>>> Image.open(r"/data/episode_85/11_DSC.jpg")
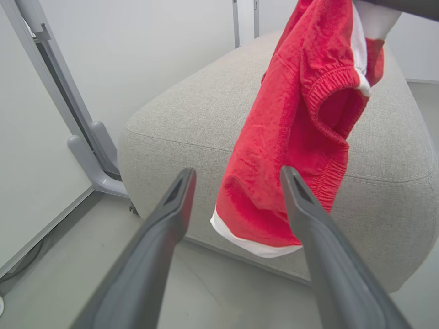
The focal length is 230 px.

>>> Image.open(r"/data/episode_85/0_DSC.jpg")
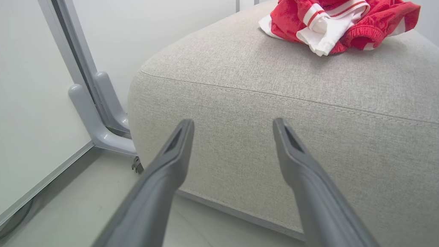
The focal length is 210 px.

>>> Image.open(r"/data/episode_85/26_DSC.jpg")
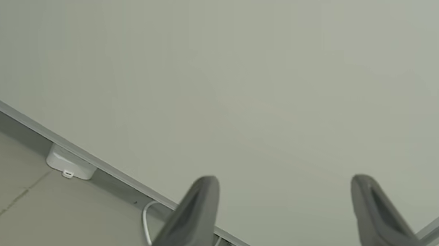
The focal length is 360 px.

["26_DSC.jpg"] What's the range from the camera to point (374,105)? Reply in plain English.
The z-distance from the camera to point (374,105) is 662 mm.

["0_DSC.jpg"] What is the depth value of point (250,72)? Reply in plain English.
The depth of point (250,72) is 281 mm.

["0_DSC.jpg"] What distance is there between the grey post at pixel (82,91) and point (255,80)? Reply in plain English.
Taking depth into account, the grey post at pixel (82,91) and point (255,80) are 494 mm apart.

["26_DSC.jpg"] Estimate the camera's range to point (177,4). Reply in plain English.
The estimated depth of point (177,4) from the camera is 644 mm.

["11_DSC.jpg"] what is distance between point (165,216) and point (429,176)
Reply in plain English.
A string stretched from point (165,216) to point (429,176) would measure 319 mm.

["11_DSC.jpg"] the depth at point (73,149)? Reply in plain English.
In camera coordinates, point (73,149) has a depth of 650 mm.

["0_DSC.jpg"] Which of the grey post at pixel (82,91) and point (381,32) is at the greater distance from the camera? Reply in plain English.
Between the grey post at pixel (82,91) and point (381,32), the object deeper in the scene is the grey post at pixel (82,91).

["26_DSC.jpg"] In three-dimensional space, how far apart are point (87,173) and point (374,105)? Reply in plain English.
Measured in 3D, the distance from point (87,173) to point (374,105) is 623 mm.

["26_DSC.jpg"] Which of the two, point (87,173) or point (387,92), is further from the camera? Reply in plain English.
Ranking point (87,173) and point (387,92) by depth, the farther comes out as point (87,173).

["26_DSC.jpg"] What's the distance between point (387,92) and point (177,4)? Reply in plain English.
The straight-line distance between point (387,92) and point (177,4) is 408 mm.

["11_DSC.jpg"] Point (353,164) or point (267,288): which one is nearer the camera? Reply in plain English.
In the comparison between point (353,164) and point (267,288), the closer to the camera is point (353,164).

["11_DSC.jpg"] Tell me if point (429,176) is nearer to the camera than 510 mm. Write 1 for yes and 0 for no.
1

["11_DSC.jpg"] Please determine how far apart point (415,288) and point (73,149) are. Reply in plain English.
Between point (415,288) and point (73,149), the distance is 890 mm.

